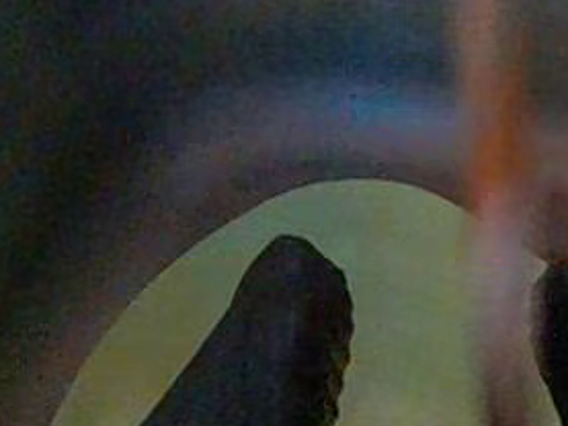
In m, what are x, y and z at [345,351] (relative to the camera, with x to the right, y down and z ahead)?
(0.007, 0.016, 0.095)

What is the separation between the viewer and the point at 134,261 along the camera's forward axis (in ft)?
1.122

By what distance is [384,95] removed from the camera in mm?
390

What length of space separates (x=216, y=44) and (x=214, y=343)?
0.296m

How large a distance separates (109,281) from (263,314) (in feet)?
0.854

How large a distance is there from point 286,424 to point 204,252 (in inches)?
10.75

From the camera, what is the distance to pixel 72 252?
0.324m

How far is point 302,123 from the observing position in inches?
15.27

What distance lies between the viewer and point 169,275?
13.05 inches

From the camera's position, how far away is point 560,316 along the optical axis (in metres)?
0.089

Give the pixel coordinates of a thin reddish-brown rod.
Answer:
(491, 187)

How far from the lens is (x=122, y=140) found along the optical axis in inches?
13.59

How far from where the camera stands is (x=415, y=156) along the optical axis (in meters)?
0.388

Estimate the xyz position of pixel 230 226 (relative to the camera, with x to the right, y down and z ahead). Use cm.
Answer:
(-2.2, 0.5, 35.2)

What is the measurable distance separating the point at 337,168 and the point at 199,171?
0.063 metres
